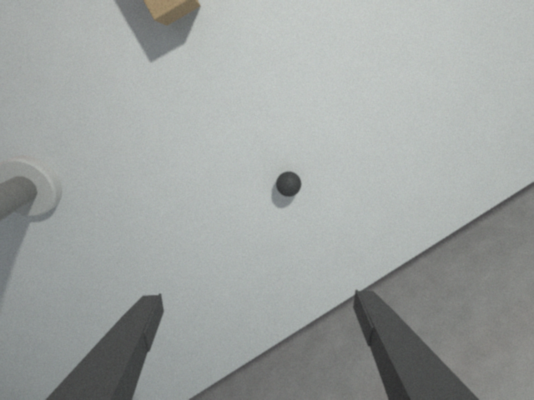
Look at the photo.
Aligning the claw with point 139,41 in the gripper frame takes 5.9 inches to the left and 5.4 inches up.
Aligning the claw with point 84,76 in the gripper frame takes 9.0 inches to the left and 3.8 inches up.
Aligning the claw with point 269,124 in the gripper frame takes 0.7 inches to the right and 1.2 inches up.
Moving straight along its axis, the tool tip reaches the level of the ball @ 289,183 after 11.5 inches.
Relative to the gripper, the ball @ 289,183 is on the right.
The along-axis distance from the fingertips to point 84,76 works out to 13.2 inches.
